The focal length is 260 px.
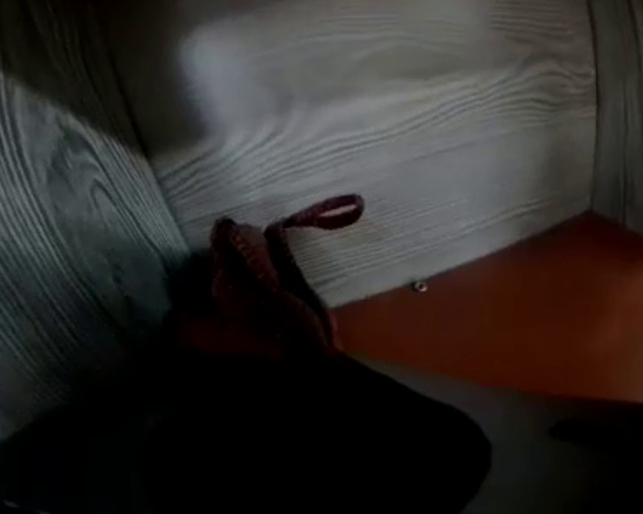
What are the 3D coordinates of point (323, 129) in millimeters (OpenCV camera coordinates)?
(1, -61, 116)

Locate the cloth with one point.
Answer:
(269, 270)

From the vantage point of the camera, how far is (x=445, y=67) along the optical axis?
106 mm

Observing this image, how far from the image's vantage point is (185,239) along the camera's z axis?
0.135 meters

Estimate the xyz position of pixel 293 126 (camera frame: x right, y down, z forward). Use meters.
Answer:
(-0.013, -0.061, 0.113)

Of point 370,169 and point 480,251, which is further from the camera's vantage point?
point 480,251

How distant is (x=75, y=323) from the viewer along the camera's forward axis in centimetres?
8.0

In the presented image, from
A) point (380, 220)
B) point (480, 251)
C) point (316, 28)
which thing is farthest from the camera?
point (480, 251)

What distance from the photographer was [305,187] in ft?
0.428

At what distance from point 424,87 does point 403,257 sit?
0.099 m

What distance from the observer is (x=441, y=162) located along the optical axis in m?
0.134

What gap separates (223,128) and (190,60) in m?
0.035

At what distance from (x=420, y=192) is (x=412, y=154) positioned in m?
0.024

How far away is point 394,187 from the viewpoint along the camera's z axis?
0.452 ft

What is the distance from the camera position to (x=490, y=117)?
12.3 centimetres

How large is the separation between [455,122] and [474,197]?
1.98 inches

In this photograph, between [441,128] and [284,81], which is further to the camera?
[441,128]

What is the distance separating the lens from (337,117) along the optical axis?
0.114m
